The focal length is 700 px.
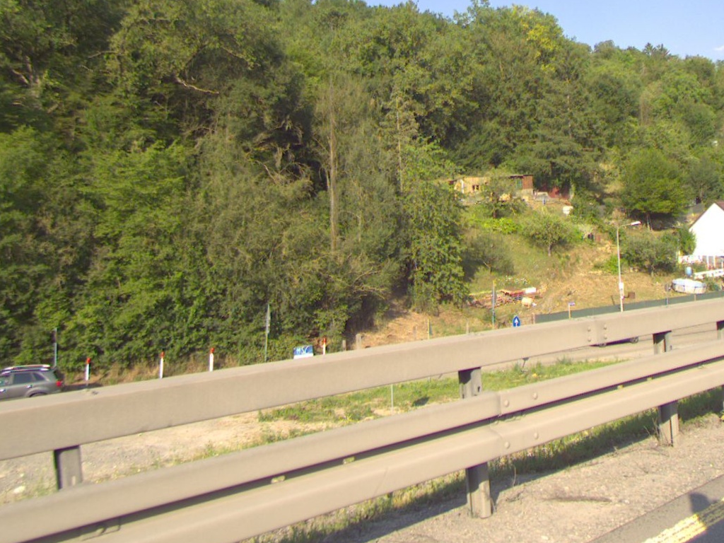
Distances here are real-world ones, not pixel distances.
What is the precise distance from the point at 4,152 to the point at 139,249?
806cm

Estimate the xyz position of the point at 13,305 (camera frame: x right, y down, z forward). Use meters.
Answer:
(-17.63, 1.59, 36.87)

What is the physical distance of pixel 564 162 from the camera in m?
73.4

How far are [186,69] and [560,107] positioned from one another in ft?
132

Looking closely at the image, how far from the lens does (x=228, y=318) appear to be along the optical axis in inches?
1501

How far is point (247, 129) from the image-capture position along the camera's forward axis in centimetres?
4945

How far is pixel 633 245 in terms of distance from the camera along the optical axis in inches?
2522

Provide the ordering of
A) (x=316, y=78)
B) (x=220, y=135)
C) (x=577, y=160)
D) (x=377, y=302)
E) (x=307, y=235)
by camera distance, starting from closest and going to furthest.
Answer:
(x=307, y=235) → (x=377, y=302) → (x=220, y=135) → (x=316, y=78) → (x=577, y=160)

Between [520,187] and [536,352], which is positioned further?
[520,187]

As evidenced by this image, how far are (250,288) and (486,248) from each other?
25305mm

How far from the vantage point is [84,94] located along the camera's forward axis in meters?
52.2

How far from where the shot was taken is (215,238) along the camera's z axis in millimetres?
36583

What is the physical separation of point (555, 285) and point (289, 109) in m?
27.1

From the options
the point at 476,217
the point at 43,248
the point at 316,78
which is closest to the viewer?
the point at 43,248

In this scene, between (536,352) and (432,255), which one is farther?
(432,255)

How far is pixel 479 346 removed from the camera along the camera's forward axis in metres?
43.8

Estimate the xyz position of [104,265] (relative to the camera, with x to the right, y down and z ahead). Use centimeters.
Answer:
(-1354, -35, 3787)

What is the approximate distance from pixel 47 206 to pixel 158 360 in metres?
9.87

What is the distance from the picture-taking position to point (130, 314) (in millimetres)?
36027

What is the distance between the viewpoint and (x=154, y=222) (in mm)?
36271

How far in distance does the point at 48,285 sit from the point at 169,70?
23.4 meters

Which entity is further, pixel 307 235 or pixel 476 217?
pixel 476 217

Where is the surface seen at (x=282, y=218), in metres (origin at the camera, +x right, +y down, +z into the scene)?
(-4.14, -2.67, 37.13)
